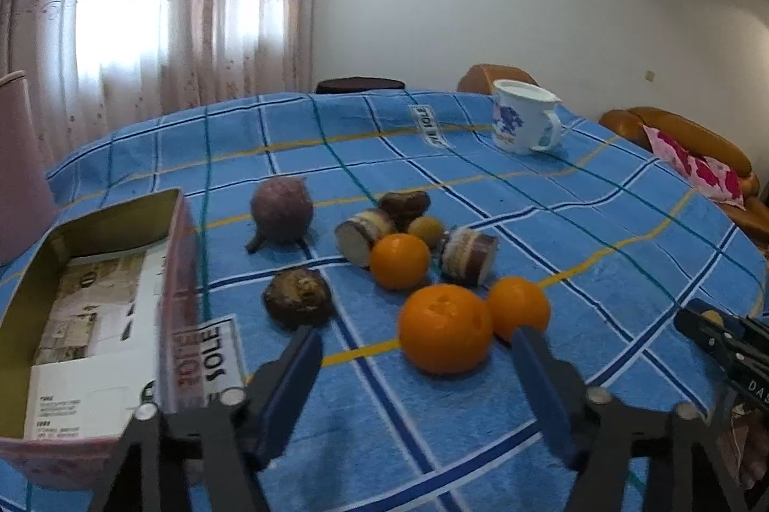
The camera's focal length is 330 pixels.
The large orange at (x=445, y=325) measures 4.5 cm across.
